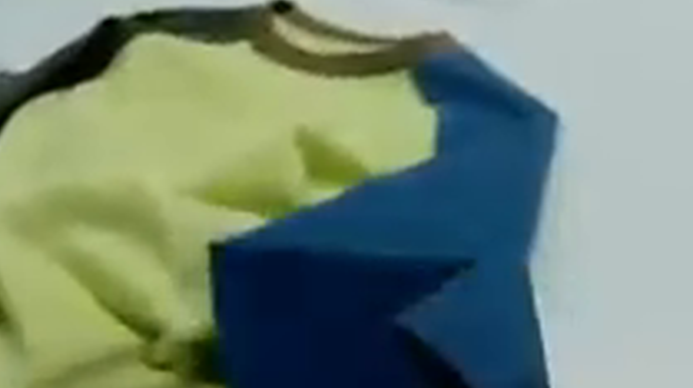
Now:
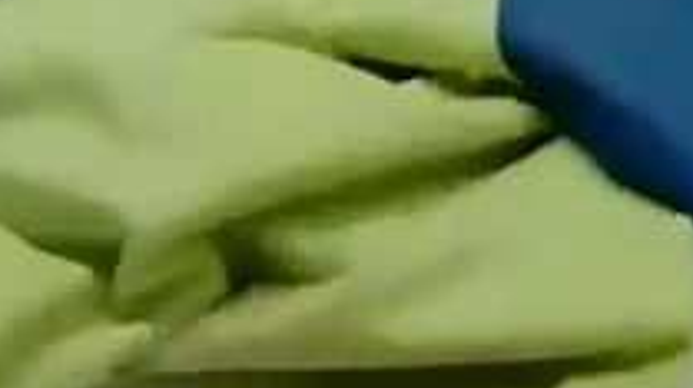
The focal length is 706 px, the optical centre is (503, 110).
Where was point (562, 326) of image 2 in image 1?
out of view
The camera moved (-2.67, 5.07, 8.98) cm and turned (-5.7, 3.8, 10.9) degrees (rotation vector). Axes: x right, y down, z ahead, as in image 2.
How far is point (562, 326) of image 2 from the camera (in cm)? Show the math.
Same point in image 1: out of view, so can't triangulate
Depth ~ 11.4 cm
